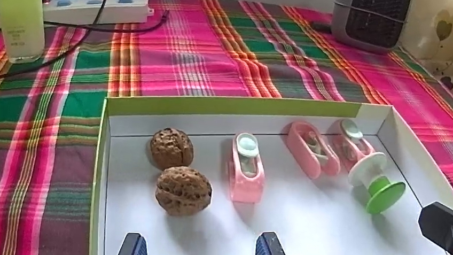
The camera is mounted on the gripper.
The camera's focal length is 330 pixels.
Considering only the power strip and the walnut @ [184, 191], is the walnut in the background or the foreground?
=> the foreground
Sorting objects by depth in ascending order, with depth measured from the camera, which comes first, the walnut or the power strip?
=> the walnut
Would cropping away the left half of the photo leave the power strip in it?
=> no
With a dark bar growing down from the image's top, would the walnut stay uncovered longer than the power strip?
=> yes
